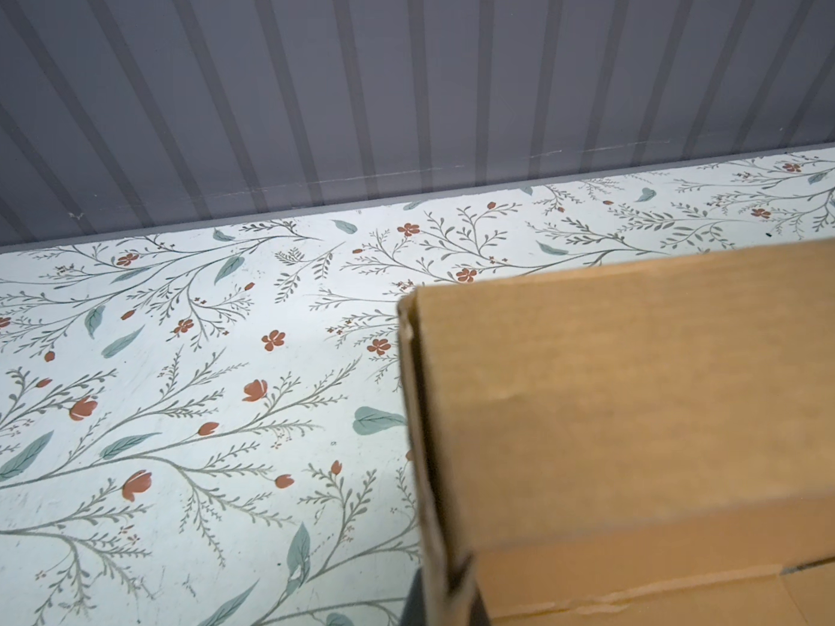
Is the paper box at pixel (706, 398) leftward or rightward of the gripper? Right, as far as I can tell.
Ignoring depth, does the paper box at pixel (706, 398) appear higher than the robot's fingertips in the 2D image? Yes.
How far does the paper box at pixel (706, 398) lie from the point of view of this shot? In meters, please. Roughly 0.059 m.
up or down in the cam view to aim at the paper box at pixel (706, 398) Up, as the camera sees it.
